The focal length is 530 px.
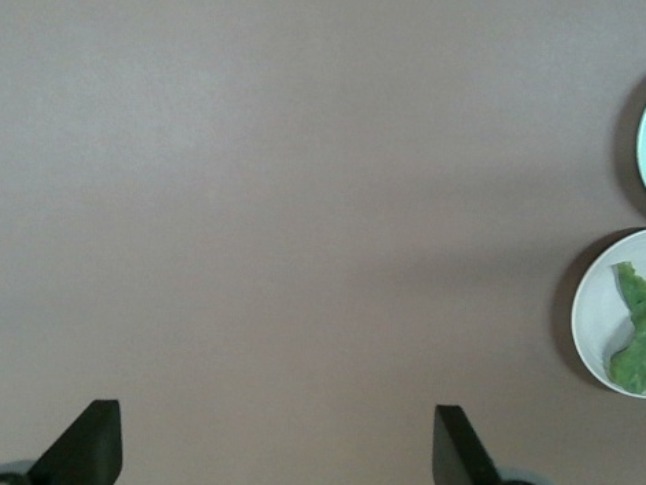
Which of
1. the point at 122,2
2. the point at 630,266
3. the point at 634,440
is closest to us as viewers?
the point at 122,2

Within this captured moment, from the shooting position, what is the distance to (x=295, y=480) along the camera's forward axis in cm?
65.6

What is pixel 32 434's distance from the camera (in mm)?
644

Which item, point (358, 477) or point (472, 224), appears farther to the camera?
point (358, 477)

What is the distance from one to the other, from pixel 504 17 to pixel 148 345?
0.536 metres

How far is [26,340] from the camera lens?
0.620 meters

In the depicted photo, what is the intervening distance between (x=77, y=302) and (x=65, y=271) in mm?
38

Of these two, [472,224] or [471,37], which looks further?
[472,224]

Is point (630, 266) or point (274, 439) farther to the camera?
point (274, 439)

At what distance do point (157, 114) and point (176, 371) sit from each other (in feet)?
0.980

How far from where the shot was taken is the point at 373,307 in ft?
2.008

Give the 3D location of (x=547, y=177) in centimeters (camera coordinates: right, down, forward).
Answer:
(24.6, -7.1, 58.3)

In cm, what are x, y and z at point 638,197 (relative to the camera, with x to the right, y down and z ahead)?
(34.7, -4.9, 58.8)

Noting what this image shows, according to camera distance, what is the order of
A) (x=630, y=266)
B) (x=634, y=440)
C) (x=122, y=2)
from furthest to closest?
(x=634, y=440), (x=630, y=266), (x=122, y=2)

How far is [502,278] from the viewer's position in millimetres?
606

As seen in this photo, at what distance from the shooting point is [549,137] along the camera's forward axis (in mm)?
575

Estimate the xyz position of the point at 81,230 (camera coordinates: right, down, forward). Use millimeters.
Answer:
(-274, -13, 595)

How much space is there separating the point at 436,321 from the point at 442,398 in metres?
0.096

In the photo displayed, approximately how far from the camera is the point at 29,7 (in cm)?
54.7

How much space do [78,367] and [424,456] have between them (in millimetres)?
428

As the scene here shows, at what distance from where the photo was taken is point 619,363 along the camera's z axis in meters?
0.607

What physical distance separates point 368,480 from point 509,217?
0.359 meters

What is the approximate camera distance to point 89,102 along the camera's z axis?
0.567 metres
